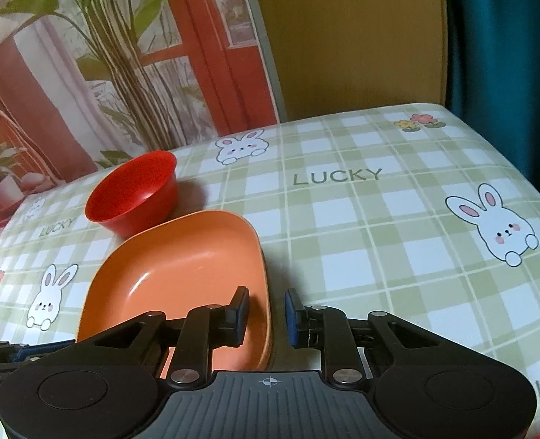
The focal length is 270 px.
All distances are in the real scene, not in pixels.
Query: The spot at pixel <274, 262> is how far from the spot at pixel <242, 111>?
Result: Approximately 12.1 inches.
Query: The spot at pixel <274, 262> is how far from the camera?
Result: Its depth is about 8.5 inches.
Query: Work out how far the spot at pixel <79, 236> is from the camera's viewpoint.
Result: About 12.2 inches from the camera.
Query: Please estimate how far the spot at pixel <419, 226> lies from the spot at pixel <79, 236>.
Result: My estimate is 15.6 inches.
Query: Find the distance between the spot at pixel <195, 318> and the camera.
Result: It's 3.3 inches away.
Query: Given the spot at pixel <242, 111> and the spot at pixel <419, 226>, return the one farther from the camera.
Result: The farther one is the spot at pixel <242, 111>.
